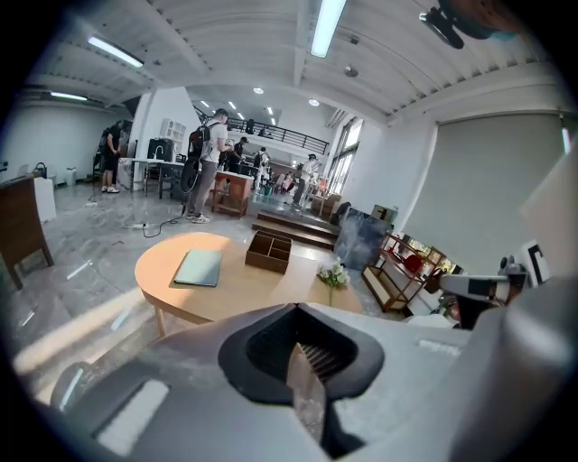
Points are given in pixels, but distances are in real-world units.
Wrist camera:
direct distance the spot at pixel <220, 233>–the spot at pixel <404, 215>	2.479 meters.
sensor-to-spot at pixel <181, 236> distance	0.604 meters.
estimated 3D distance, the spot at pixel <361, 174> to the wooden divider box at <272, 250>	3.093 meters.
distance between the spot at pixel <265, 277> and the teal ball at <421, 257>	Not visible.
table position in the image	<172, 270>
